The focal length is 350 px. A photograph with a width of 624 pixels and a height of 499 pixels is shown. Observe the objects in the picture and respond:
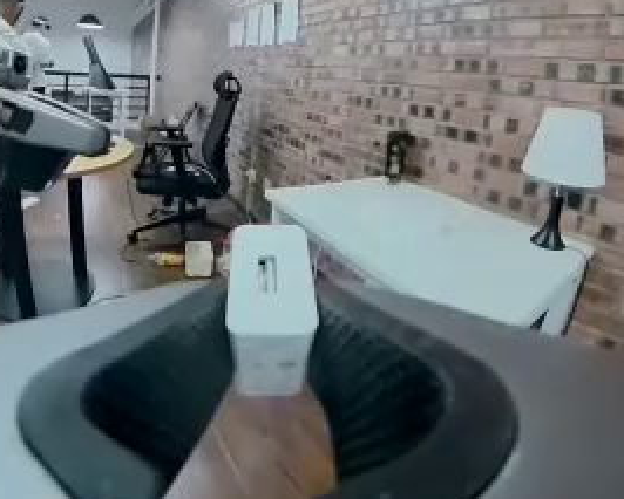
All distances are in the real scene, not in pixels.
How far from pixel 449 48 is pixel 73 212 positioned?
176.6 cm

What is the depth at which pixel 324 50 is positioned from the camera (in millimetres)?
1633

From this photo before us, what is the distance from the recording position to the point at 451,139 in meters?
1.169

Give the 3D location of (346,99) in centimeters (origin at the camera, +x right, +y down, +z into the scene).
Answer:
(17.4, -69.2, 157.1)

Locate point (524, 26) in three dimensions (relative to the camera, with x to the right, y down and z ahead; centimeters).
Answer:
(67.3, -60.9, 85.4)

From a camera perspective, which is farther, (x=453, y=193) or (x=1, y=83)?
(x=453, y=193)

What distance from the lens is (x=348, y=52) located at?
1498mm

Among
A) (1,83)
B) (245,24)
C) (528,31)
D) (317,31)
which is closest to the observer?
(1,83)

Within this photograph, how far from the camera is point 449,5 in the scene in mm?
1030

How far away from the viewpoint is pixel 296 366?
0.374 feet

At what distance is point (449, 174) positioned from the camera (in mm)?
1206

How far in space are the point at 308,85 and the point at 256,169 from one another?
2.575ft

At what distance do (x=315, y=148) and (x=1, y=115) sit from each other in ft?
5.586

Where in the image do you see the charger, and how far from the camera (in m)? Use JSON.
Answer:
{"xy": [273, 315], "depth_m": 0.100}

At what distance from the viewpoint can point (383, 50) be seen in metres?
1.323

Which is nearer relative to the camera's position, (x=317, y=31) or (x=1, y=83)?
(x=1, y=83)

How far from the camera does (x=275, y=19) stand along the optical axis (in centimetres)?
196.8

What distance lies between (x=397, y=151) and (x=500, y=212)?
0.445m
